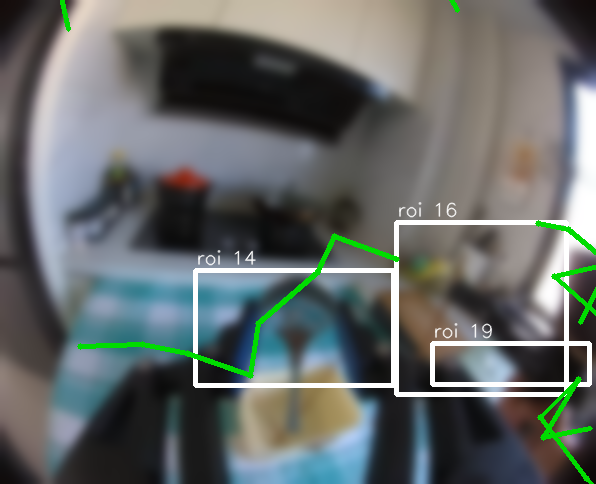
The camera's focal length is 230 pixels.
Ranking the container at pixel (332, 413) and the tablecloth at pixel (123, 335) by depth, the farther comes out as the tablecloth.
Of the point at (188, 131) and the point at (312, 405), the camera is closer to the point at (312, 405).
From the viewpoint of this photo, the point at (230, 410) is thirteen inches away.
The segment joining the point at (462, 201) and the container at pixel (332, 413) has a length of thirty-seven inches.
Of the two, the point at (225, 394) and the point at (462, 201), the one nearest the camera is the point at (225, 394).
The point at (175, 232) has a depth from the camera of twenty-nine inches.
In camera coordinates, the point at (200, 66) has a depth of twenty-four inches.
